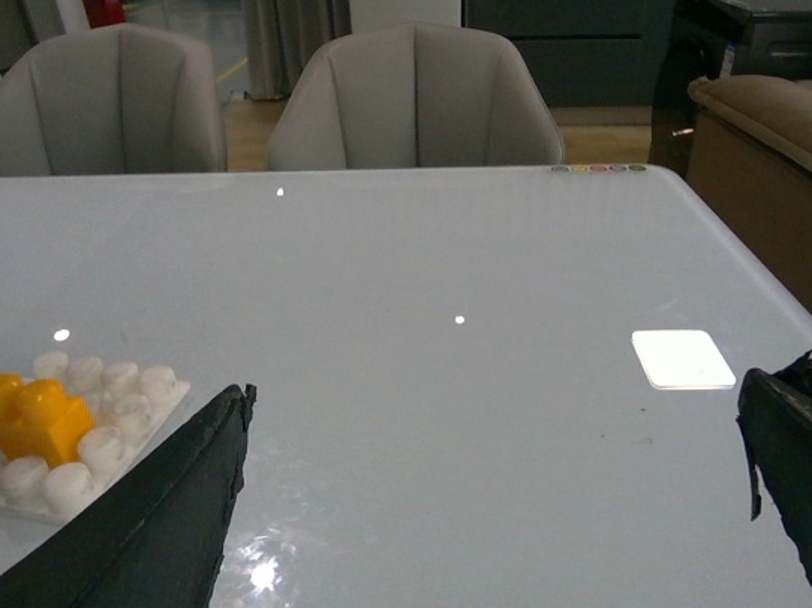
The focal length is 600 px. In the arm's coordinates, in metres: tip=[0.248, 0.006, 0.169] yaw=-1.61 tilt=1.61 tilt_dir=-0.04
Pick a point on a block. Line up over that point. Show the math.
Block: pixel (30, 414)
Spot straight below the gripper: below the image
Gap right in the image ~ -0.248 m
Gap up in the image ~ 0.191 m
Image right, in the arm's axes = (cos(yaw), sin(yaw)) = (cos(-1.61), sin(-1.61)) = (-0.039, -0.999)
Image up, in the arm's axes = (-sin(yaw), cos(yaw)) = (0.999, -0.039)
Move = gap right * image right + gap up * image up = -0.248 * (-0.039, -0.999) + 0.191 * (0.999, -0.039) = (0.200, 0.240) m
New position = tip + move = (0.248, 0.006) + (0.200, 0.240) = (0.448, 0.246) m
Length of the move = sqrt(0.200**2 + 0.240**2) = 0.312 m
Lined up before the move (within 0.02 m)? 0.312 >= 0.02, so no
